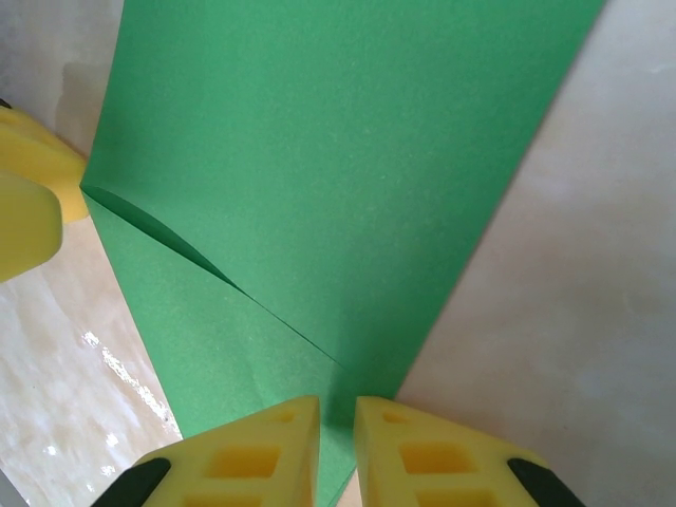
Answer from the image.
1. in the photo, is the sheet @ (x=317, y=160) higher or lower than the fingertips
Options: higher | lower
higher
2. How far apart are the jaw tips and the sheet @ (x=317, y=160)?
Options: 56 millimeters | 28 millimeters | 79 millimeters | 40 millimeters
56 millimeters
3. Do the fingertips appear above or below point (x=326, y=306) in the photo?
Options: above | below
below
